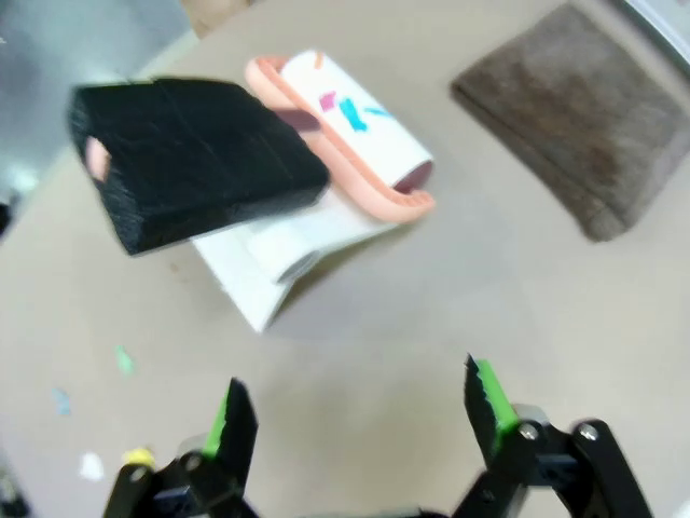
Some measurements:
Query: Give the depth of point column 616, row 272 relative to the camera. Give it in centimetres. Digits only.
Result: 23.4
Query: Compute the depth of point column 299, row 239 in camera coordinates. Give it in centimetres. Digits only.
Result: 16.0
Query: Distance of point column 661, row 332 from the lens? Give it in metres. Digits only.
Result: 0.226
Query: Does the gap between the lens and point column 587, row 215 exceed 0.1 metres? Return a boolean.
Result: True
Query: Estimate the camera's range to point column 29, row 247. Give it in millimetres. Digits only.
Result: 278
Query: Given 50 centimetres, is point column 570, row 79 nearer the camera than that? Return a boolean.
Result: True
